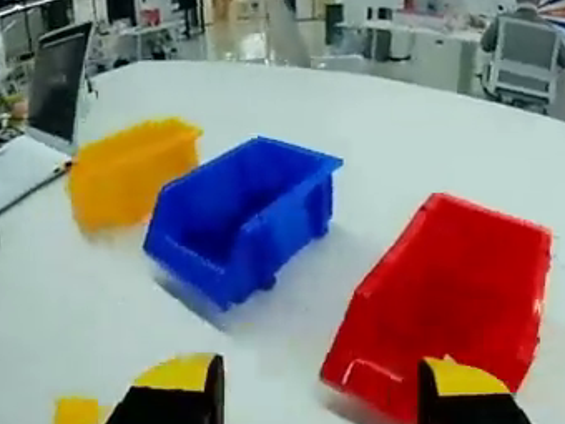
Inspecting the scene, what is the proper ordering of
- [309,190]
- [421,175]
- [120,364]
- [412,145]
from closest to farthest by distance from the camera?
1. [120,364]
2. [309,190]
3. [421,175]
4. [412,145]

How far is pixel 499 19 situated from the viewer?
1673 millimetres

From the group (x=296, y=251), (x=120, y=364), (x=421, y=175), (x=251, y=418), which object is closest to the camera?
(x=251, y=418)

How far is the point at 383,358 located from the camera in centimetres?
19.1

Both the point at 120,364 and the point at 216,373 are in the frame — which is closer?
the point at 216,373

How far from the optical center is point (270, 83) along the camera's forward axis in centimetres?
88.5

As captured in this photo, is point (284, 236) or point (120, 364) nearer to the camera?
point (120, 364)

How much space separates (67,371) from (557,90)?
2.87 m

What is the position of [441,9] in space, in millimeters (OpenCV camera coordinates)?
(1603, -2106, 2920)

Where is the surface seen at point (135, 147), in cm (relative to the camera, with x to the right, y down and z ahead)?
(-20.7, -8.8, 45.6)

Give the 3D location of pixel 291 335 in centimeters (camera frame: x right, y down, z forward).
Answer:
(0.6, 9.6, 26.3)

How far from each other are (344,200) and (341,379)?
0.25 metres

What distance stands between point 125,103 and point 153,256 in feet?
2.28

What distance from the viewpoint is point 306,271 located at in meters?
0.32

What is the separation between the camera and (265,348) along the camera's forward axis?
0.831 ft

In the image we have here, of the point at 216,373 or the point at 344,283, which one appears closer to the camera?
the point at 216,373

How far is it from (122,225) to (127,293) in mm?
114

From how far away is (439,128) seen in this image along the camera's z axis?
588mm

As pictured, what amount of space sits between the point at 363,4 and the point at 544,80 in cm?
350.1

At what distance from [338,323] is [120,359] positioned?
0.590 ft

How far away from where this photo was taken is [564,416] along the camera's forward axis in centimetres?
15.9

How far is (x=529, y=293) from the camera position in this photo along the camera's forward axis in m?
0.18

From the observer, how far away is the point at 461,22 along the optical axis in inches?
114.09
